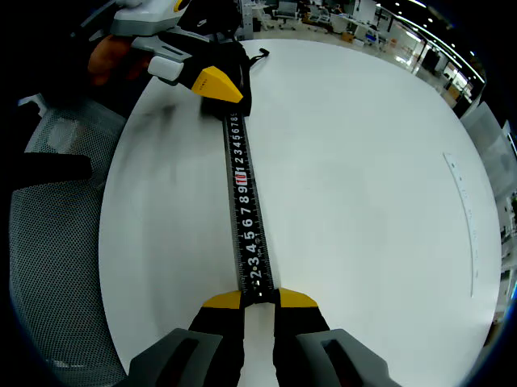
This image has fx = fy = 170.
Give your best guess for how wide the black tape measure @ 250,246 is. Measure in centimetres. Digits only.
2.2
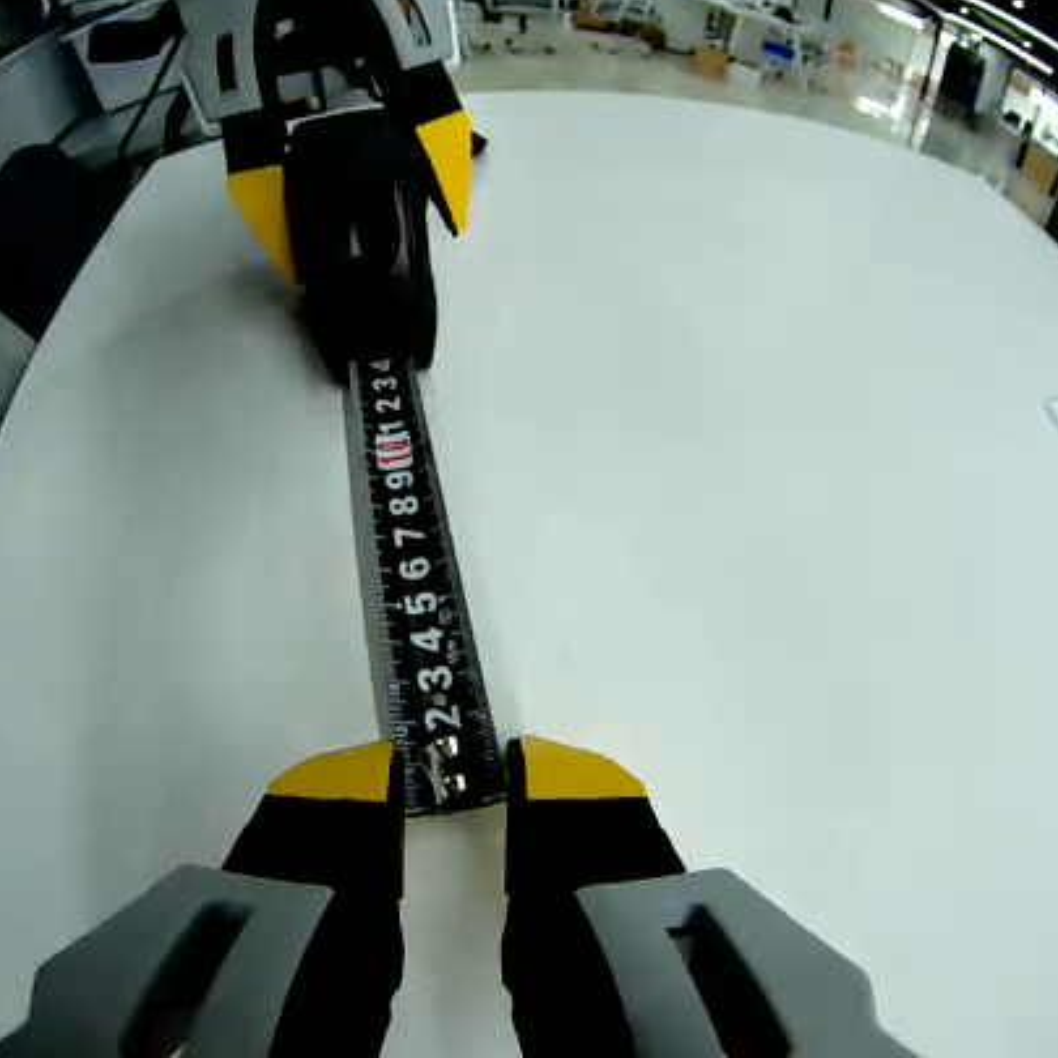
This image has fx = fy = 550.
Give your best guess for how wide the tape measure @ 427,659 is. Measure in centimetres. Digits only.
2.6
